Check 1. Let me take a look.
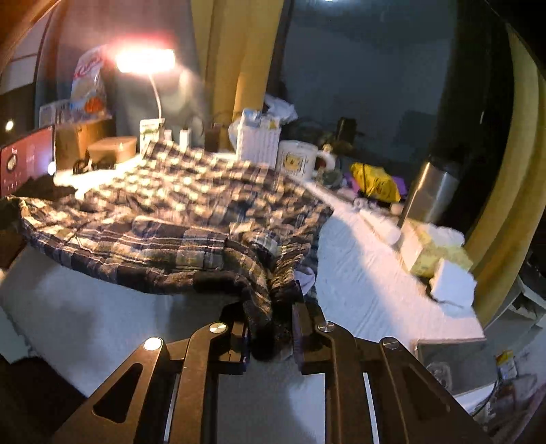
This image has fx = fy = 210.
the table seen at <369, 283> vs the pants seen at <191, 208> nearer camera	the table
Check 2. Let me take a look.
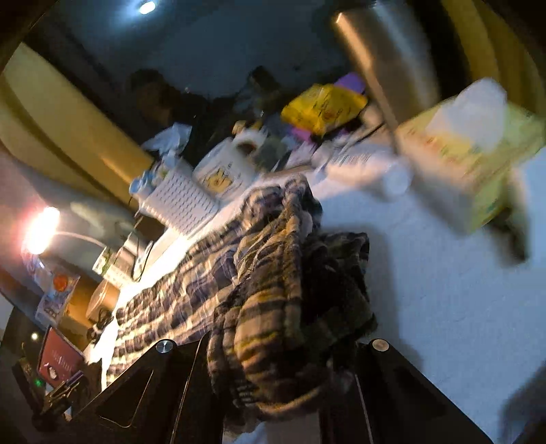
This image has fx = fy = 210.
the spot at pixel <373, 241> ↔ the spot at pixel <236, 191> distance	10 inches
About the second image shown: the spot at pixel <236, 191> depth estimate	14 inches
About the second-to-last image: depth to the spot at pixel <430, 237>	10 inches
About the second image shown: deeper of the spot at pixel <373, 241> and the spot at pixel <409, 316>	the spot at pixel <373, 241>
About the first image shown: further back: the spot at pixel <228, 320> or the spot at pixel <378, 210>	the spot at pixel <378, 210>
